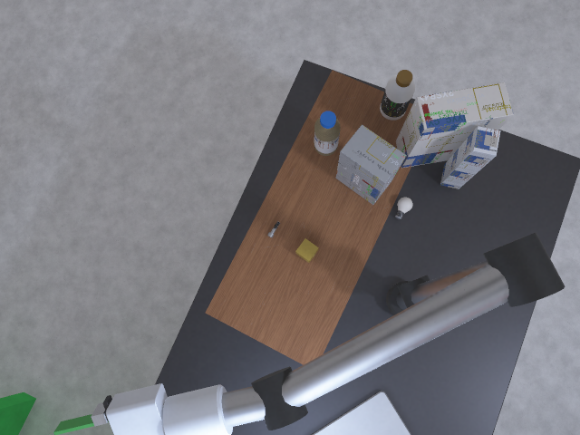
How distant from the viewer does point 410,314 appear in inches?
20.58

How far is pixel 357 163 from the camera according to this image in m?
0.84

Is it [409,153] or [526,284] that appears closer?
[526,284]

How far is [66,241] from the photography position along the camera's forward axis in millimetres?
1919

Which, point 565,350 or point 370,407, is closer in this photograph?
point 370,407

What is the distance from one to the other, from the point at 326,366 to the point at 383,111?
624 mm

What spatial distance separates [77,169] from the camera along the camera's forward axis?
1.98 meters

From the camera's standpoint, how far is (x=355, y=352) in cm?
54.3

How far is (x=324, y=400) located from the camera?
913 millimetres

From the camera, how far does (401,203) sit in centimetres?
96.0

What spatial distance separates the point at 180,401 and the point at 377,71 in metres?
1.73

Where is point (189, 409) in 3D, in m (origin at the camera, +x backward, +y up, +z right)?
(-0.582, -0.236, -0.123)

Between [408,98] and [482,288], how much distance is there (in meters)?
0.54

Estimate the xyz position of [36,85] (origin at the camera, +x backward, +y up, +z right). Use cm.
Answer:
(-207.5, 58.4, -112.0)

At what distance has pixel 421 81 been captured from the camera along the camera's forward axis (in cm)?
199.5

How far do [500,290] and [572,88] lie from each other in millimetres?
1854

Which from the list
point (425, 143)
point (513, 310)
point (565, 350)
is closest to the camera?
point (425, 143)
